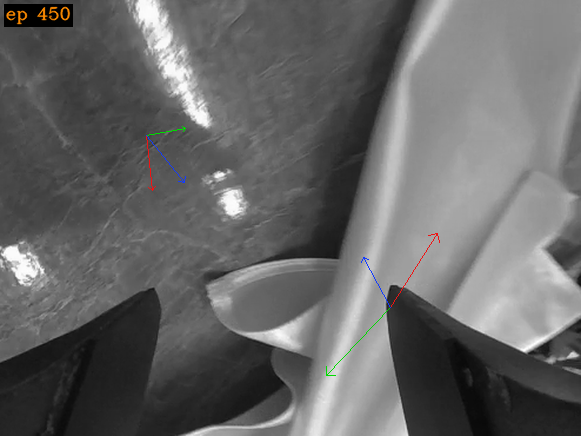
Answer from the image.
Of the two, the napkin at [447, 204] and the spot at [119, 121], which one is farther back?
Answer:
The napkin at [447, 204].
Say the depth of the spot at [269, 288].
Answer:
21 centimetres.
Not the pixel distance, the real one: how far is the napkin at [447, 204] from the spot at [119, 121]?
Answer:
16 centimetres.
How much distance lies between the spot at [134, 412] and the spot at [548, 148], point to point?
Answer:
26 centimetres.
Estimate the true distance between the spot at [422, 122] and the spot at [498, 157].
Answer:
7 centimetres.
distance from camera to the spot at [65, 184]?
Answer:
15 centimetres.
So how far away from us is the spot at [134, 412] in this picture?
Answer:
12 centimetres.
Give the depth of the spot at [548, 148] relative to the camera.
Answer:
27 centimetres.
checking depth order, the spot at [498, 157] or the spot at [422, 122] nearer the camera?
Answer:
The spot at [422, 122].
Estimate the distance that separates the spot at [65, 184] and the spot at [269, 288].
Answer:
9 centimetres.
